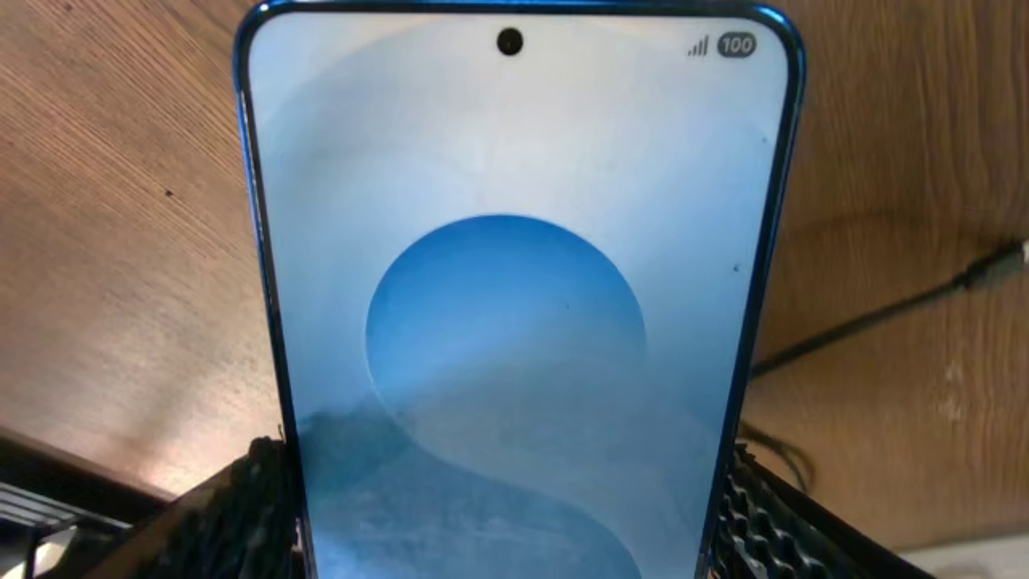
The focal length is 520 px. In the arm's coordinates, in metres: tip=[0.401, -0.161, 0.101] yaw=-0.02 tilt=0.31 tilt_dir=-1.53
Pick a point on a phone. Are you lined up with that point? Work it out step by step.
Phone: at (516, 155)
Spot straight below the gripper: (510, 475)
Gap right in the image: about 0.001 m
Gap up in the image: about 0.053 m
Image right, in the arm's axes = (cos(yaw), sin(yaw)) = (cos(-0.02), sin(-0.02)) = (1.000, -0.020)
Image up, in the arm's axes = (-sin(yaw), cos(yaw)) = (0.020, 1.000)
Move = gap right * image right + gap up * image up = 0.001 * (1.000, -0.020) + 0.053 * (0.020, 1.000) = (0.002, 0.053) m
Goal = tip + move = (0.401, -0.161) + (0.002, 0.053) = (0.403, -0.108) m
Length of the move = sqrt(0.002^2 + 0.053^2) = 0.053 m
Lined up (within 0.02 m)? 0.053 >= 0.02, so no
